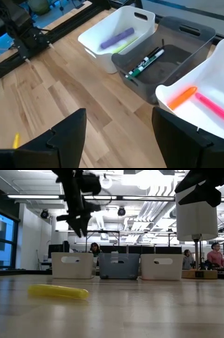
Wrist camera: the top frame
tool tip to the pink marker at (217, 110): 274 mm
